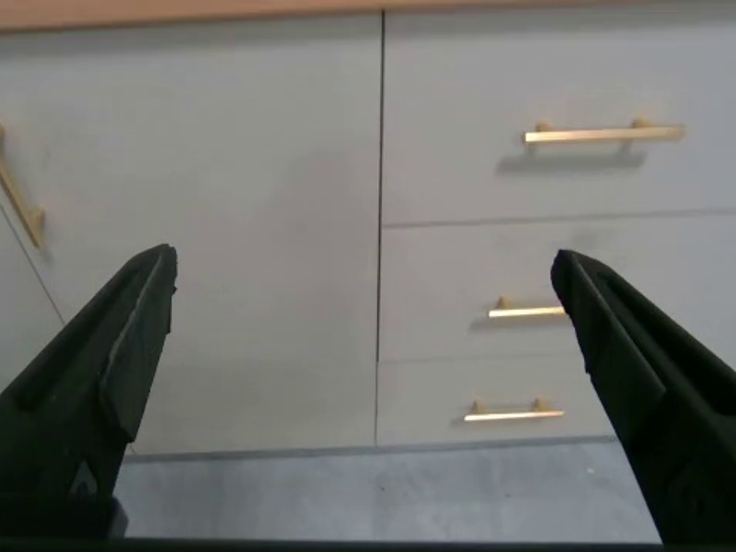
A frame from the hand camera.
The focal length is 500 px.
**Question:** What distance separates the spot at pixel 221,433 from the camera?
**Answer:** That's 67.4 cm.

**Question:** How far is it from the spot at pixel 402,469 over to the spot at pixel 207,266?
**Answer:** They're about 47.1 cm apart.

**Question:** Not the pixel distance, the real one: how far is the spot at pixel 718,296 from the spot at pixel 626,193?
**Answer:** 20.5 cm

